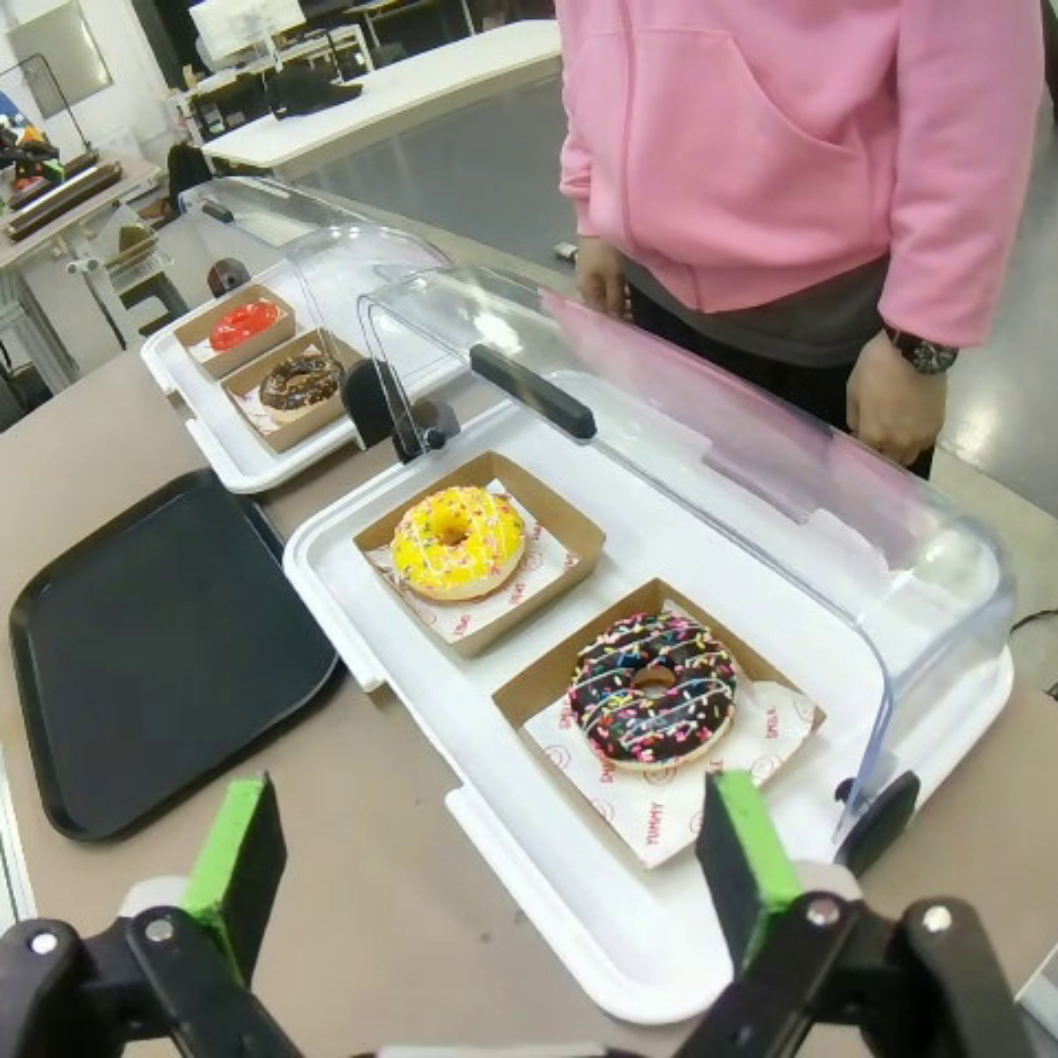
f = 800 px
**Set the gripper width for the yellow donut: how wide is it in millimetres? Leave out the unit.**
92

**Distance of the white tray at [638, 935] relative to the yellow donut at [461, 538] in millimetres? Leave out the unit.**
300

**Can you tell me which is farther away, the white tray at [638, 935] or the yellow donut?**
yellow donut

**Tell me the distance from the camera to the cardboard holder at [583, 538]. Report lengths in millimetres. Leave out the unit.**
537

